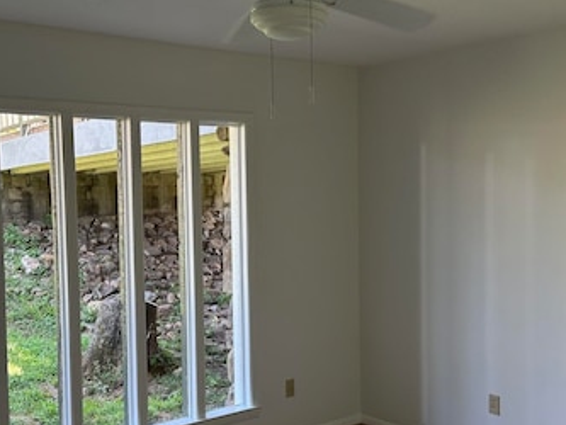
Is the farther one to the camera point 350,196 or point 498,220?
point 350,196

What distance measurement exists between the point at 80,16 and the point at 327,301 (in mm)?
2328

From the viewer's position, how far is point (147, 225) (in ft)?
12.4

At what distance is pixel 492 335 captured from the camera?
3.95 m

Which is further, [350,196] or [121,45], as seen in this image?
[350,196]

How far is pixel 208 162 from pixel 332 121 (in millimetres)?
929

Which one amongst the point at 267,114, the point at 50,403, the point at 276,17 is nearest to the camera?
the point at 276,17

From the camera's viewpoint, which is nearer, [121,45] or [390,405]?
[121,45]

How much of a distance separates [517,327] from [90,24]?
106 inches

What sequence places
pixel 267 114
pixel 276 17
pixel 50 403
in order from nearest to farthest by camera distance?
pixel 276 17 < pixel 50 403 < pixel 267 114

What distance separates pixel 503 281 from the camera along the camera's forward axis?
12.7 feet

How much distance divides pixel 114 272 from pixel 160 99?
0.96 meters

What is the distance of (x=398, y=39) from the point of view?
3.76m

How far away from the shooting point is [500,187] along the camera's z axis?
3.89m

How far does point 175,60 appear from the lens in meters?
3.83

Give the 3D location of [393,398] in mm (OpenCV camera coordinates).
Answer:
(712, 1203, 4515)

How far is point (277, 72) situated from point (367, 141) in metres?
0.78

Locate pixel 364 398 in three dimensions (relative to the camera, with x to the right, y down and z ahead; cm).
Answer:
(55, 126, 471)

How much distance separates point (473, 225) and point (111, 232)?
2.01 metres

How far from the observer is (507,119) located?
3.85 m

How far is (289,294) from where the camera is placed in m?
4.34

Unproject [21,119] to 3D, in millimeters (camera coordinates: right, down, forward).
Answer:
(-1264, -445, 3389)

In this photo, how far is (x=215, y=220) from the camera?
13.4 ft
